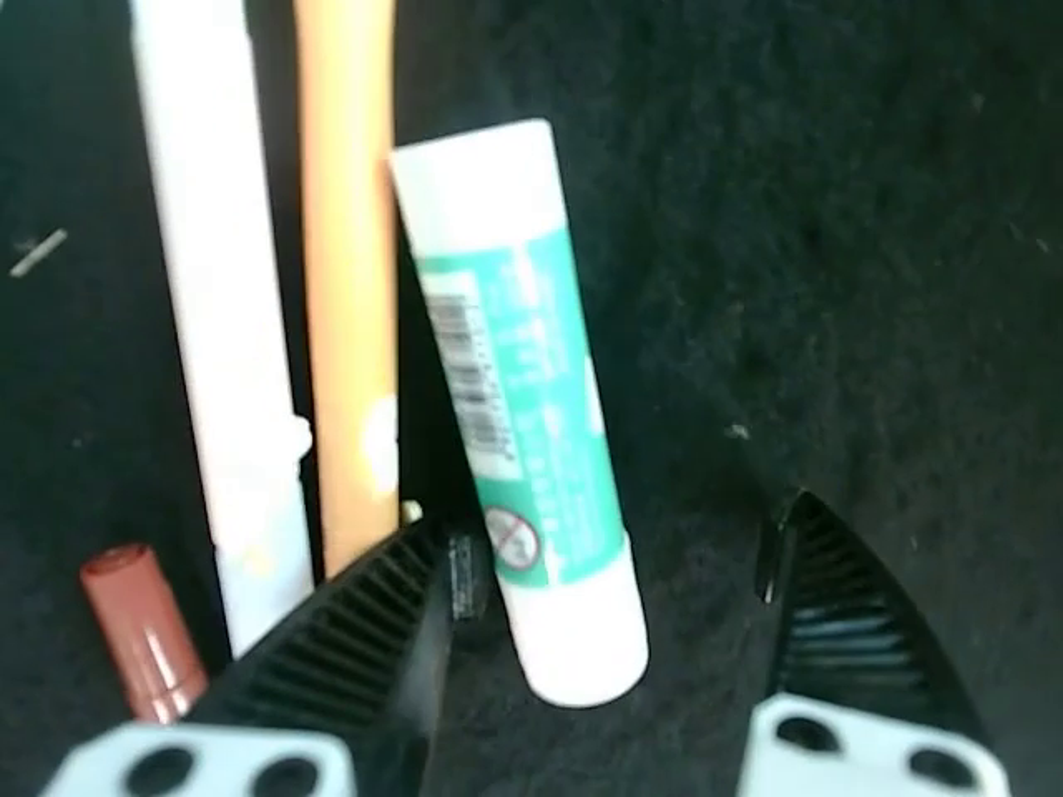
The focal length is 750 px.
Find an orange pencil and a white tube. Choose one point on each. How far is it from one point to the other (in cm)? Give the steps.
Orange pencil: pixel (346, 284), depth: about 11.3 cm
White tube: pixel (522, 417), depth: about 11.1 cm
Difference in the image plane: about 3.3 cm
Depth difference = 11.3 - 11.1 = 0.2 cm
Total distance = sqrt(difference in the image plane^2 + depth difference^2) = sqrt(3.3^2 + 0.2^2) = 3.3 cm
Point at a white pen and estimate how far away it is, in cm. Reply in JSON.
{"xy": [226, 331], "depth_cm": 11.4}
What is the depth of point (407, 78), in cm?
11.2
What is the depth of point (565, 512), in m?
0.117
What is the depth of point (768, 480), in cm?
14.3
